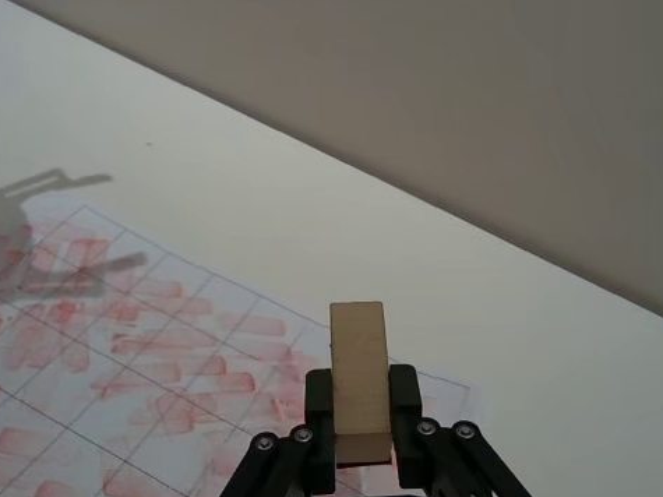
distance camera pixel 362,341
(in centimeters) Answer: 17 cm
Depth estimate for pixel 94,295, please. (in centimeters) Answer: 32 cm
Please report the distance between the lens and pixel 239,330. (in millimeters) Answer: 311 mm
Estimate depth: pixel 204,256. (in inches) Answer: 14 in
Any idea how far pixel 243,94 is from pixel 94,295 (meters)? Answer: 0.21 m
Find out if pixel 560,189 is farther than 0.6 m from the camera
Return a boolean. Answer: false
